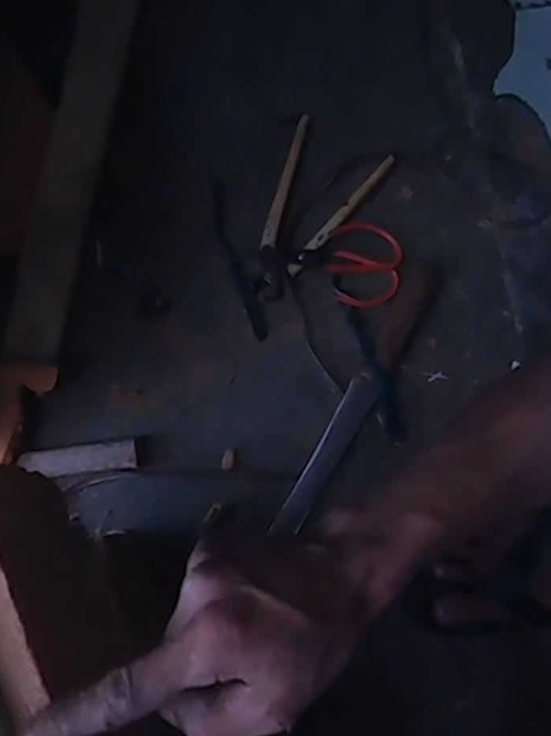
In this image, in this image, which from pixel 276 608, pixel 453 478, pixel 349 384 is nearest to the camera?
pixel 276 608

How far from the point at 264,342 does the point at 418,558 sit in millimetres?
396

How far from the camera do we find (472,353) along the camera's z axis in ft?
2.217

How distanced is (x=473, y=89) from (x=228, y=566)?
2.148 feet

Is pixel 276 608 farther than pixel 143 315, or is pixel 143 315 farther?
pixel 143 315

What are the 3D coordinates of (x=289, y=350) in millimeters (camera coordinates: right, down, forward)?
(15, -18, 676)

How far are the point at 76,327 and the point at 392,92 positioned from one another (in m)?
0.452

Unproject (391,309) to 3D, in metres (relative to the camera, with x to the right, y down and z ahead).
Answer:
(0.124, -0.062, 0.681)

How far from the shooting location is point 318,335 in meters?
0.675

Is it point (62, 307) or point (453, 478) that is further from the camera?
point (62, 307)

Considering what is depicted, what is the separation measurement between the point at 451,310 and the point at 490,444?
36.3 centimetres

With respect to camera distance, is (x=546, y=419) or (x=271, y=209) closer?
(x=546, y=419)

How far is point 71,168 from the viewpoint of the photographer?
71.3 cm

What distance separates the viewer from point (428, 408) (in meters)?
0.657

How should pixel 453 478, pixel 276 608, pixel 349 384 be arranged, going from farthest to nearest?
pixel 349 384, pixel 453 478, pixel 276 608

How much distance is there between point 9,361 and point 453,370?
0.456m

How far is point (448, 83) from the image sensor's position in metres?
0.747

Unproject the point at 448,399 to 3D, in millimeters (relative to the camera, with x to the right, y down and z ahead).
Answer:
(181, 33, 661)

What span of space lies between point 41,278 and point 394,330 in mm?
384

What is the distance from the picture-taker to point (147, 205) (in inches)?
28.25

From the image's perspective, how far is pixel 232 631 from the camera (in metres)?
0.272

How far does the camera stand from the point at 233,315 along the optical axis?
2.248 ft

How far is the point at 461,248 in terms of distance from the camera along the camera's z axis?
70.2cm
